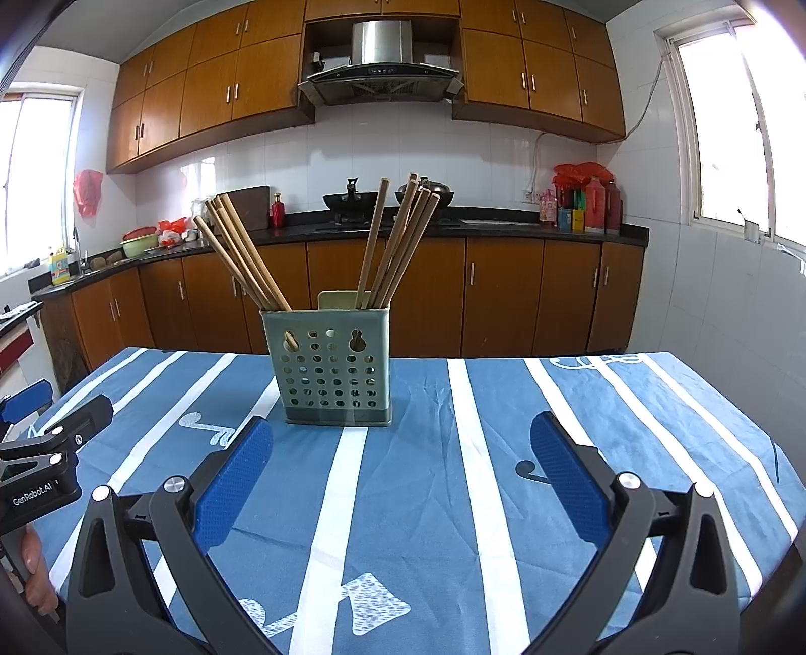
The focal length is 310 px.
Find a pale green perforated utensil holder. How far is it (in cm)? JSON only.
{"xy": [334, 381], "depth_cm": 33.0}
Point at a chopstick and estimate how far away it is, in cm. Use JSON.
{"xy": [362, 301], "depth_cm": 29.7}
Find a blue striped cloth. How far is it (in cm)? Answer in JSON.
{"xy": [401, 537], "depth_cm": 21.3}
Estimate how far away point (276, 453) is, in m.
0.30
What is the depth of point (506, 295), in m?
1.54
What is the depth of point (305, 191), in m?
1.84
